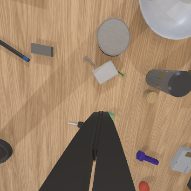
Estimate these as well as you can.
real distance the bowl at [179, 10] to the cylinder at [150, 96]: 0.239 m
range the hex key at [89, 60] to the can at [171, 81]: 0.218 m
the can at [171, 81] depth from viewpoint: 0.201 m
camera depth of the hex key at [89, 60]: 0.328 m
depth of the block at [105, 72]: 0.315 m
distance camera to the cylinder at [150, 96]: 0.310 m
